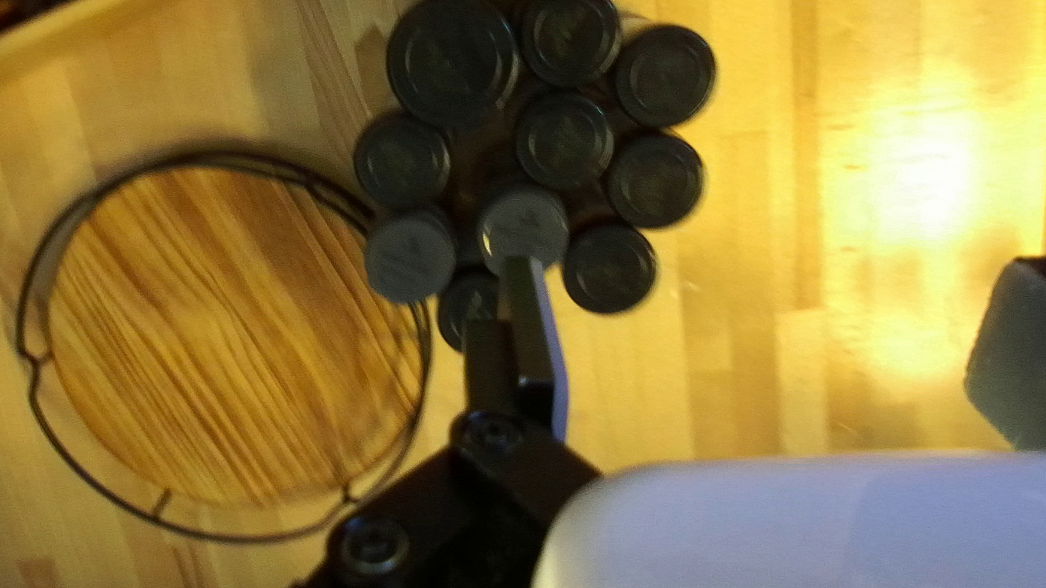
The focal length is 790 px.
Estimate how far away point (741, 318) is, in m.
0.483
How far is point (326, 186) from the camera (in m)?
0.448
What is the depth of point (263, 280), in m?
0.462
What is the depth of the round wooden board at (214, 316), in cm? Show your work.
Real span ≈ 22.7 cm
Edge pixels: (129, 182), (326, 492)
Apparent span = sqrt((326 - 129)^2 + (492 - 182)^2) = 367 px
Distance from the camera = focal length * real span / apparent span = 790 * 22.7 / 367 = 48.9 cm
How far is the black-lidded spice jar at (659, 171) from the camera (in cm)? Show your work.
Real span ≈ 4.4 cm
Edge pixels: (634, 226), (676, 137)
Apparent span = sqrt((676 - 634)^2 + (226 - 137)^2) = 98 px
Distance from the camera = focal length * real span / apparent span = 790 * 4.4 / 98 = 35.5 cm
